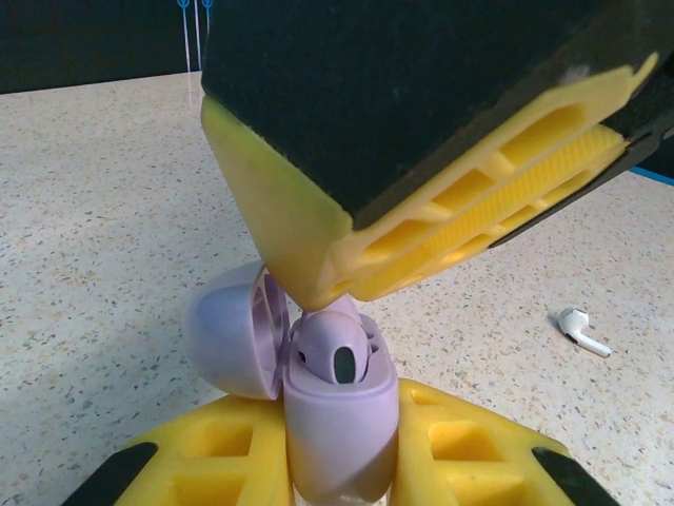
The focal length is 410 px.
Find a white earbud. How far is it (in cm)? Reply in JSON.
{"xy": [572, 320], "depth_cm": 23.9}
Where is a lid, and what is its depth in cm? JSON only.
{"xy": [237, 322], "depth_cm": 6.6}
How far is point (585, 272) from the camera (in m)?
0.300
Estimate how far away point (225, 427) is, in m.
0.071
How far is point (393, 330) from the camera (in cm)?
22.7
